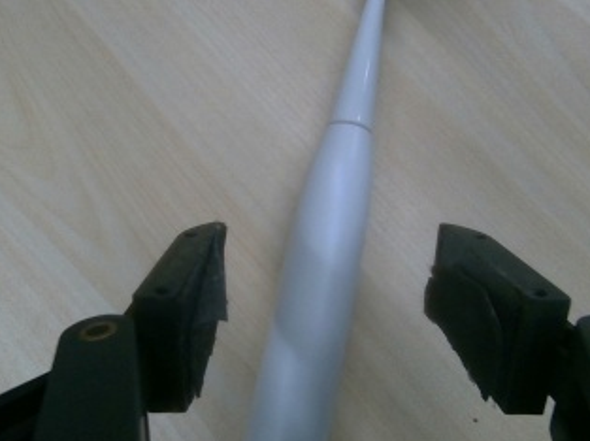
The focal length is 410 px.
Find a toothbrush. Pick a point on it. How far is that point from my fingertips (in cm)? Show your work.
Where the fingertips would meet: at (323, 247), depth ≈ 11.2 cm
Toothbrush: at (304, 351), depth ≈ 12.3 cm
Forward = object depth - fingertip depth = 12.3 - 11.2 = 1.1 cm
Right of the fingertips ≈ -0.5 cm
Down from the fingertips ≈ 3.2 cm
Total distance = √(forward² + right² + down²) = √(1.1² + (-0.5)² + 3.2²) = 3.4 cm
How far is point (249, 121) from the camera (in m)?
0.159
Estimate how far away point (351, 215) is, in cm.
13.1
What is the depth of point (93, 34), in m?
0.163
